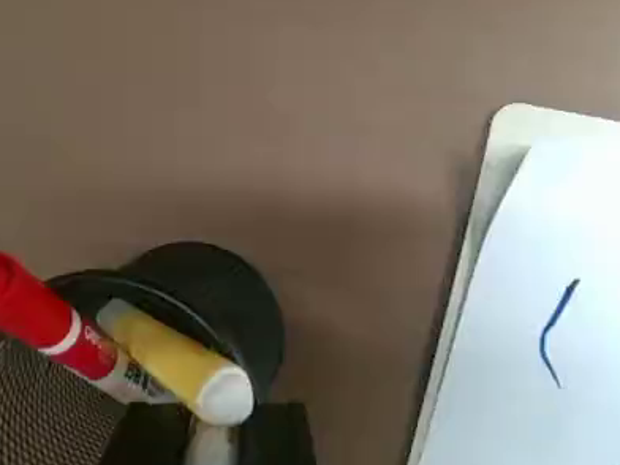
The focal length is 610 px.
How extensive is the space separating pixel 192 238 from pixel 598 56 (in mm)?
175

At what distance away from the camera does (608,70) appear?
0.794 feet

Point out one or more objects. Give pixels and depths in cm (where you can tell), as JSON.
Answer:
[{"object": "yellow pen", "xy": [171, 364]}, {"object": "black mesh pen cup", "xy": [41, 404]}, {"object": "red pen", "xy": [32, 315], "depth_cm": 14.8}]

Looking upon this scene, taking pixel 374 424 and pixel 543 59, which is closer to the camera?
pixel 543 59

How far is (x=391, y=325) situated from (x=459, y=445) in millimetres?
58

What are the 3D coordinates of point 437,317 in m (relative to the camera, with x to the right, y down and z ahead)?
(0.052, 0.035, 0.257)

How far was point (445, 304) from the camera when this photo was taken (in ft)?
0.841

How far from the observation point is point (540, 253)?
0.248 meters

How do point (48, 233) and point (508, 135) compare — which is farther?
point (48, 233)

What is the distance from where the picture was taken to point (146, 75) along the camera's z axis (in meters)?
0.255

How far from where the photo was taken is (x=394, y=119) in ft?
0.819

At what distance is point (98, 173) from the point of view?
26.1 cm

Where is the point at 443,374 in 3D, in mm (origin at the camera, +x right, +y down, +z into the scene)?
(55, 59, 258)

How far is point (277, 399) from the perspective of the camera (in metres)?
0.266

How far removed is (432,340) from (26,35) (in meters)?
0.217

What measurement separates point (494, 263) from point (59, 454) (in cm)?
17.8

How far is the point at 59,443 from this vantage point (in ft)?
0.666
